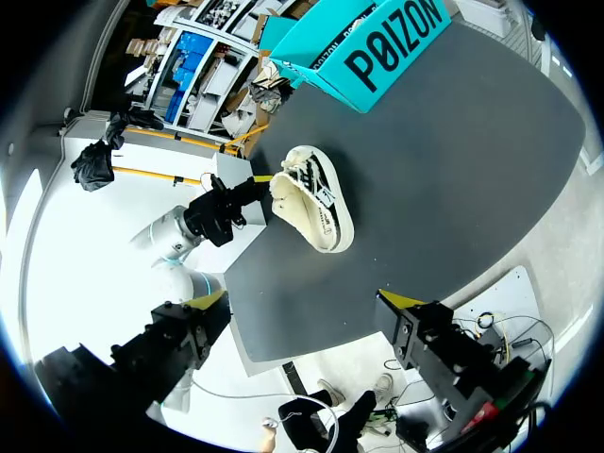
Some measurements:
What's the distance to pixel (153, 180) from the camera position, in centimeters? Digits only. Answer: 152.8
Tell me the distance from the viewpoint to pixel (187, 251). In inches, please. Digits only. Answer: 14.1
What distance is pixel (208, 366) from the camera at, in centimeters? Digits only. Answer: 109.5
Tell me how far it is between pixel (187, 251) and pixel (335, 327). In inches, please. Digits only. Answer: 13.6
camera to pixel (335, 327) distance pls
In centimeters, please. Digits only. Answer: 37.2
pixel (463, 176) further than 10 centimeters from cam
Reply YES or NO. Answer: YES
